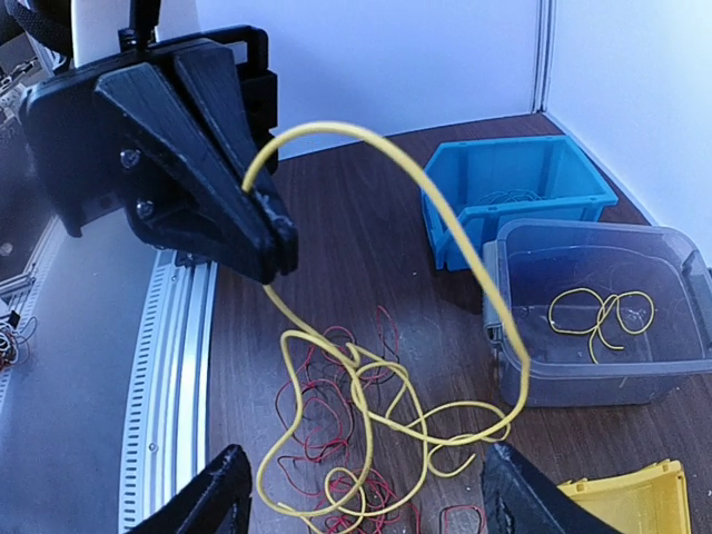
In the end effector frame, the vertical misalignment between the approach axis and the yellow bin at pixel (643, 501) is twenty-four centimetres down.
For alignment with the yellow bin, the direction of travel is right.
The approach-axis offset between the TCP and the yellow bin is eight centimetres.
